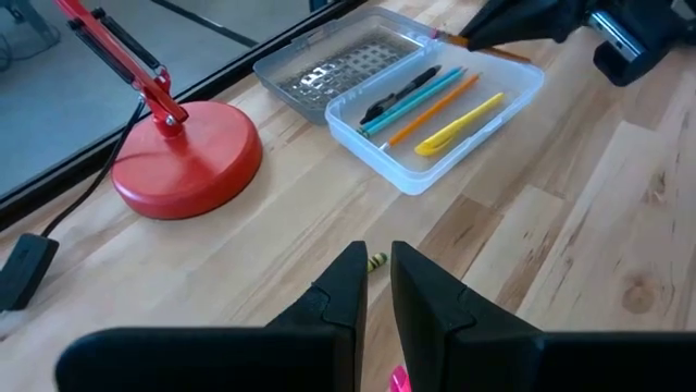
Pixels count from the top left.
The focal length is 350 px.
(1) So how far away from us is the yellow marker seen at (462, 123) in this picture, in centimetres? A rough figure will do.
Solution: Depth: 38 cm.
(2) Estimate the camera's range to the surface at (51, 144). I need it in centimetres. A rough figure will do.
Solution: Its depth is about 183 cm.
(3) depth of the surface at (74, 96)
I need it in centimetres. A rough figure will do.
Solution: Approximately 210 cm.
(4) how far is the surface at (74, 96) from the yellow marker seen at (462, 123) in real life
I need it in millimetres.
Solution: I get 2534 mm.
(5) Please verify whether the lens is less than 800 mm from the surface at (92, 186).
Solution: yes
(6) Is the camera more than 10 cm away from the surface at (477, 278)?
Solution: yes
